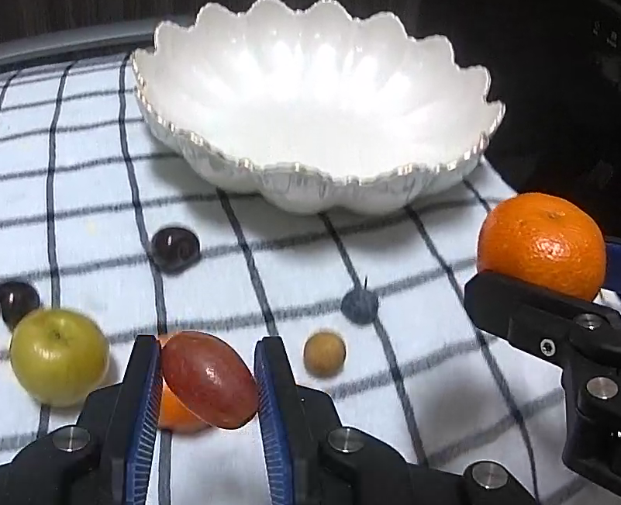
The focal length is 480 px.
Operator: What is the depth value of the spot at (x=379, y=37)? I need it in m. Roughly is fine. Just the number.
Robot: 0.43
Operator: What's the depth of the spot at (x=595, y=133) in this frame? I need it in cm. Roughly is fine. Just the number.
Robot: 54
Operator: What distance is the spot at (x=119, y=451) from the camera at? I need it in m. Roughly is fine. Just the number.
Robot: 0.07
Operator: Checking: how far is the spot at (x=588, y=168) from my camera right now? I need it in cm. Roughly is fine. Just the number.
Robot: 56
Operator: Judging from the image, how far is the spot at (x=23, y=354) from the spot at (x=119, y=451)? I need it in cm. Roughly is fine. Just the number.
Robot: 14
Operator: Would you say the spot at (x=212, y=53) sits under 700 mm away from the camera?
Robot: yep
